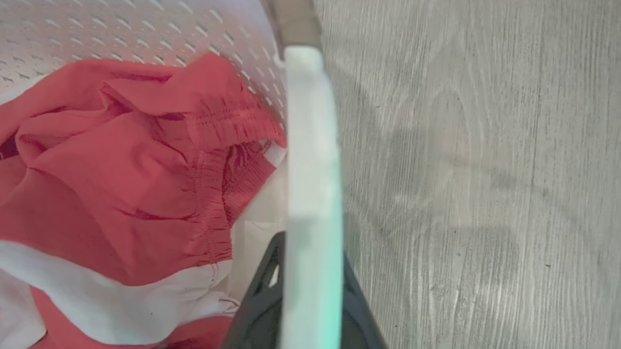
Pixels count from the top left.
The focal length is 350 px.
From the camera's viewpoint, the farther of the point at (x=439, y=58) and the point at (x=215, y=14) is the point at (x=439, y=58).
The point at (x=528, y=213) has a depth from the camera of 27.3 centimeters.
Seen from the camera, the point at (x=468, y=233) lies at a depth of 27.7 centimeters.
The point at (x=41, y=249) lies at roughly 14.1 centimeters from the camera.
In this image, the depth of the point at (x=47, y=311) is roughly 14.5 centimeters.
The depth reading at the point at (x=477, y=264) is 27.3 centimeters.
